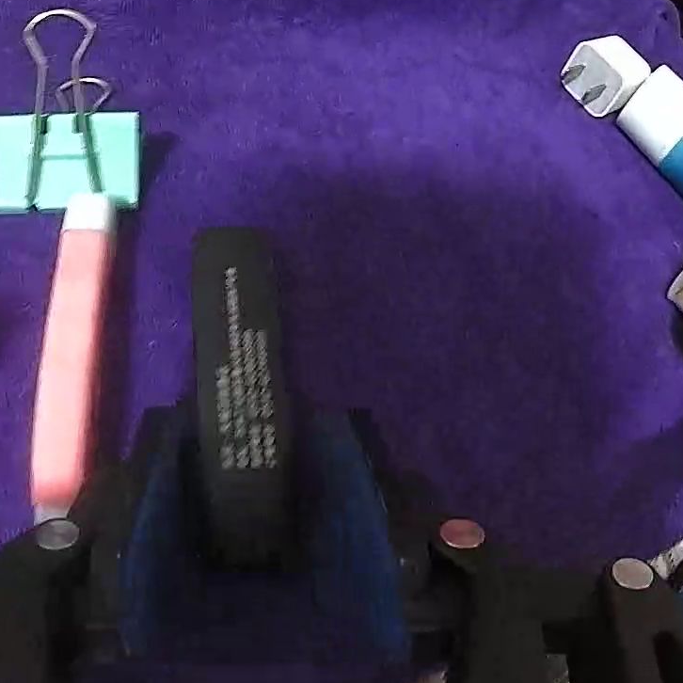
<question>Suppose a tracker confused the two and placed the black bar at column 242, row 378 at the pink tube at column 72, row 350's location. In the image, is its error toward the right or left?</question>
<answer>Left</answer>
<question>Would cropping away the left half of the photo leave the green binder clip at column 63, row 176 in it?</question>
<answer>No</answer>
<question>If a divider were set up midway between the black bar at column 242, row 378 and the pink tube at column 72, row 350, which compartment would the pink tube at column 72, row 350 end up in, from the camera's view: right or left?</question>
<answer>Left</answer>
